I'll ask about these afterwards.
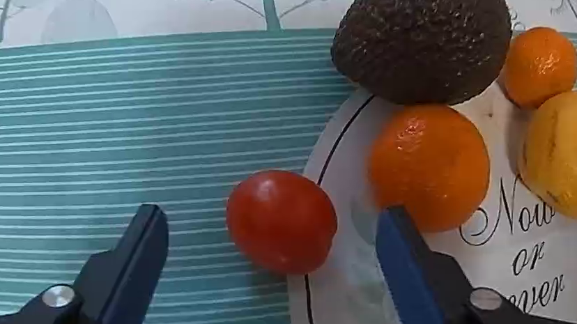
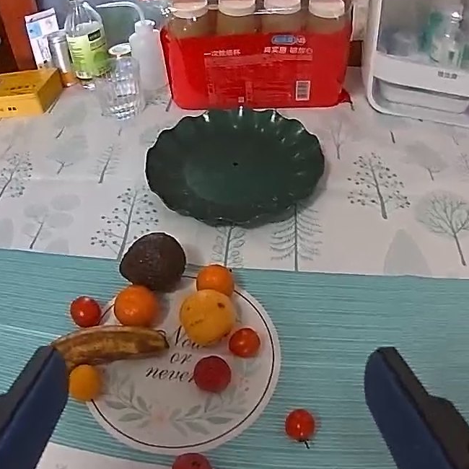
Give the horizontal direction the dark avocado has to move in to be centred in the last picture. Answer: right
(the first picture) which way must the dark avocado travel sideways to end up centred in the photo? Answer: left
